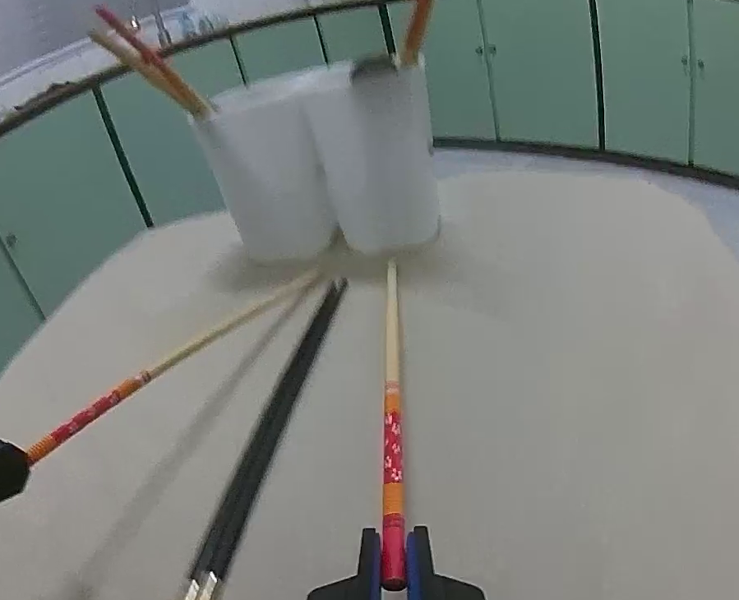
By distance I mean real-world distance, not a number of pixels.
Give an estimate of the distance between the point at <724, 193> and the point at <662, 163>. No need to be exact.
Roughly 29 centimetres.

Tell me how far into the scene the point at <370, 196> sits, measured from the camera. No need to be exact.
About 32 centimetres.

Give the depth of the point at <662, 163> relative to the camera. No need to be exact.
Estimated at 175 centimetres.

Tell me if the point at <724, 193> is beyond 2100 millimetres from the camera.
no

